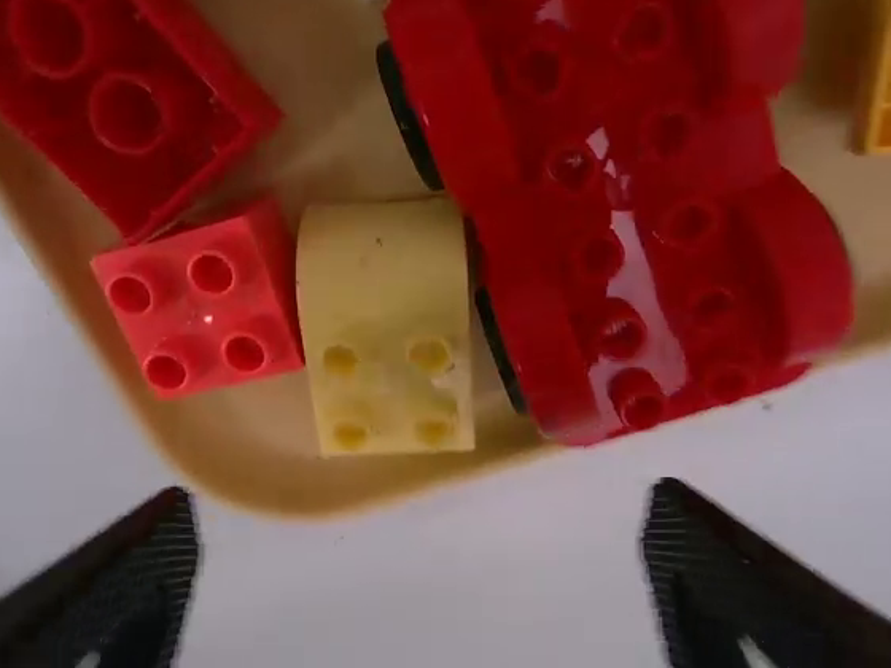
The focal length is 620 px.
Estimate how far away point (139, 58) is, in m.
0.107
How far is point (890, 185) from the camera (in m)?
0.127
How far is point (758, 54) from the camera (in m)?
0.094
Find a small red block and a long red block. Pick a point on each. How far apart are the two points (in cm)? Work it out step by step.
Small red block: at (201, 298), depth ≈ 12.2 cm
Long red block: at (89, 56), depth ≈ 10.3 cm
Gap across the image ≈ 4.2 cm
Depth gap = 12.2 - 10.3 = 1.9 cm
Distance = sqrt(gap across the image^2 + depth gap^2) = sqrt(4.2^2 + 1.9^2) = 4.6 cm
